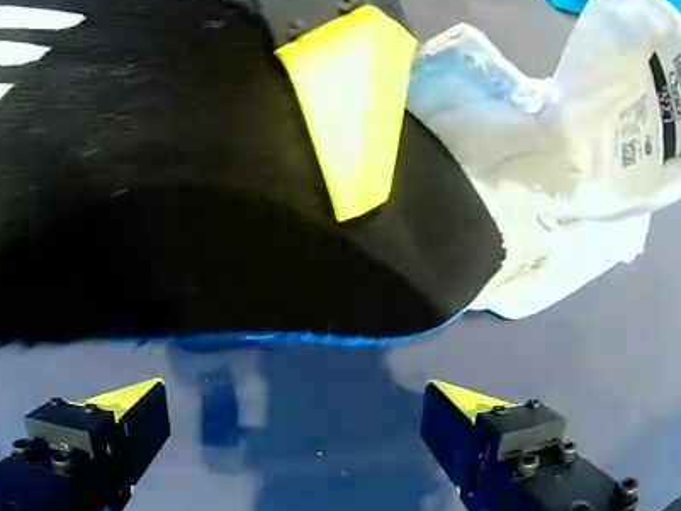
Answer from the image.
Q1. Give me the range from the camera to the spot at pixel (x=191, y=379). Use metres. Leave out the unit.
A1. 0.182

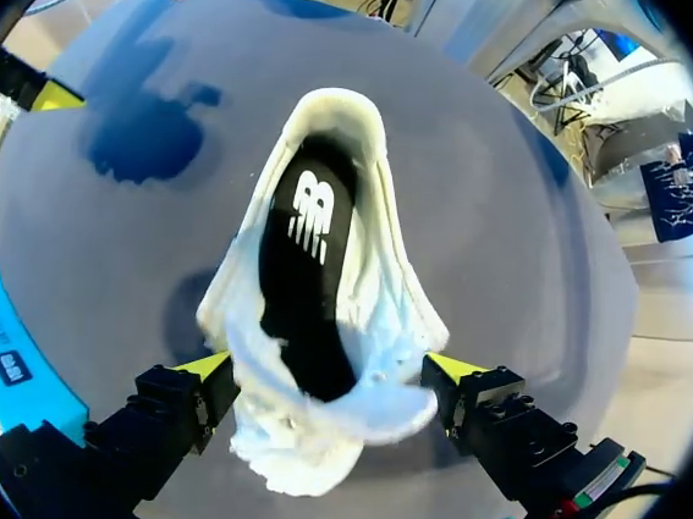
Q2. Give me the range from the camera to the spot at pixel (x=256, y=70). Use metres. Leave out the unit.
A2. 0.215

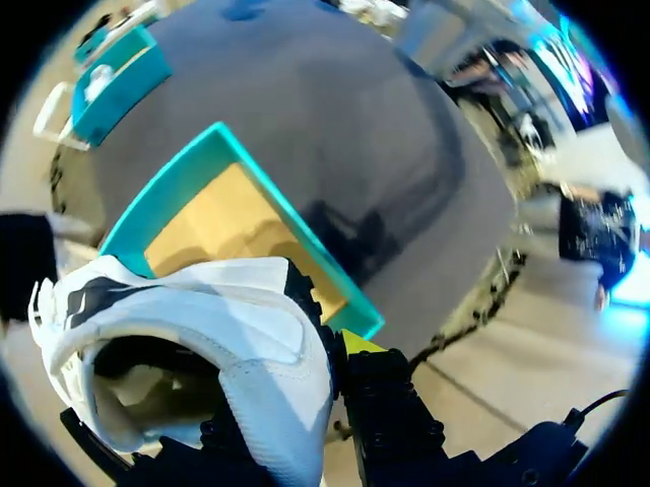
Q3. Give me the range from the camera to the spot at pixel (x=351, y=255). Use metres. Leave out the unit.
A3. 0.416

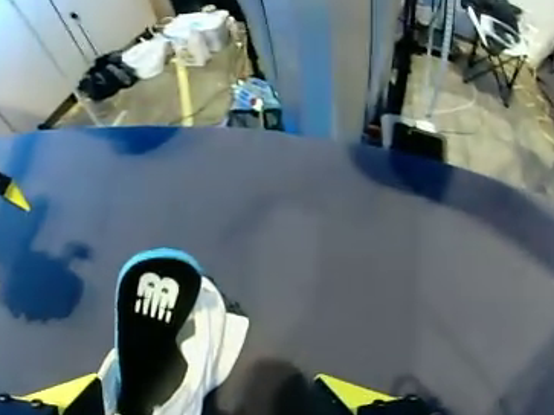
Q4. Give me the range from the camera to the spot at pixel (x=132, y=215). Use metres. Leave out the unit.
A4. 0.416

